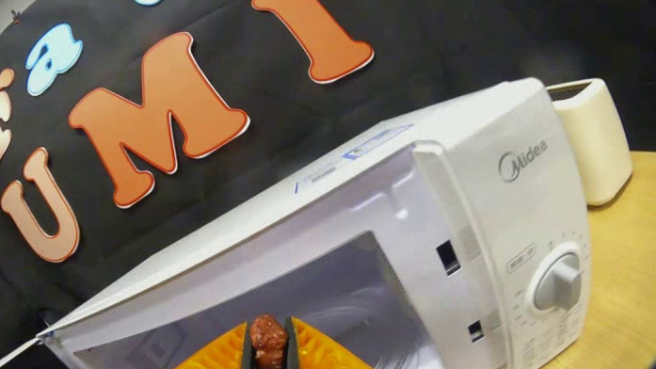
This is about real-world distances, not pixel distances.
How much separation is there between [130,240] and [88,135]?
11.71 inches

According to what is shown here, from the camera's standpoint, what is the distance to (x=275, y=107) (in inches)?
21.88

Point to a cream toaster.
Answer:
(593,136)

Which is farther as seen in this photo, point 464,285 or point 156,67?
point 156,67

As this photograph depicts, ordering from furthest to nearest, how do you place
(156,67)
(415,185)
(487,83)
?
(487,83)
(156,67)
(415,185)

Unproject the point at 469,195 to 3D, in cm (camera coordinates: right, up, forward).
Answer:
(6.4, -0.5, 12.5)

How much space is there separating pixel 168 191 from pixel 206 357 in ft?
1.786

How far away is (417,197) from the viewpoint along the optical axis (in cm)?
14.8

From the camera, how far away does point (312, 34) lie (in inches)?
21.52

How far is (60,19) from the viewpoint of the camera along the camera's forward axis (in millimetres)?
459

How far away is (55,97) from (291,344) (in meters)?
0.824

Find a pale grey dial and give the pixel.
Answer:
[560,283]

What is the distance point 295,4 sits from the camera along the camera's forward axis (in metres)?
0.535

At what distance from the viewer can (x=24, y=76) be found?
0.459m

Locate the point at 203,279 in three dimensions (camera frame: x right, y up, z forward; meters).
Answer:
(-0.065, -0.059, 0.145)

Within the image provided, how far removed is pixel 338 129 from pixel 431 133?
443 millimetres

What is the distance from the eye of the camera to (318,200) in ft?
0.476

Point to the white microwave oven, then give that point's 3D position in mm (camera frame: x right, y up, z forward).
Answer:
[376, 240], at (26, -32, 151)

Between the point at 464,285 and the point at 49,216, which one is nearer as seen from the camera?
the point at 464,285

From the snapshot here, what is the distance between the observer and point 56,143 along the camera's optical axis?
0.502m
